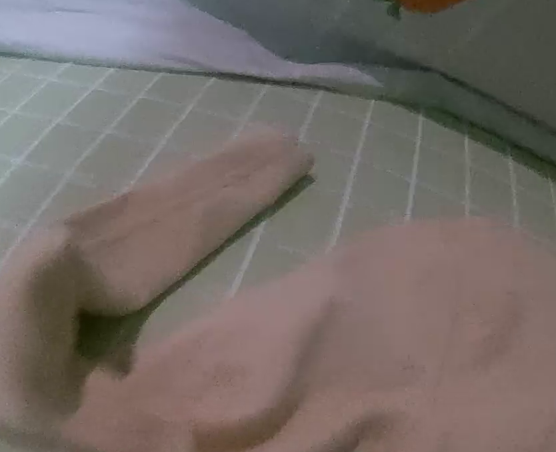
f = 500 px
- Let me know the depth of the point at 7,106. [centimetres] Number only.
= 30.8
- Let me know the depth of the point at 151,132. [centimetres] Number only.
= 31.1
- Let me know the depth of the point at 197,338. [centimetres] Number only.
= 20.9
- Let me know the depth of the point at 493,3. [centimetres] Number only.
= 28.9
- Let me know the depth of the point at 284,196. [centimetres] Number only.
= 29.1
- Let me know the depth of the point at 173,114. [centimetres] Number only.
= 32.5
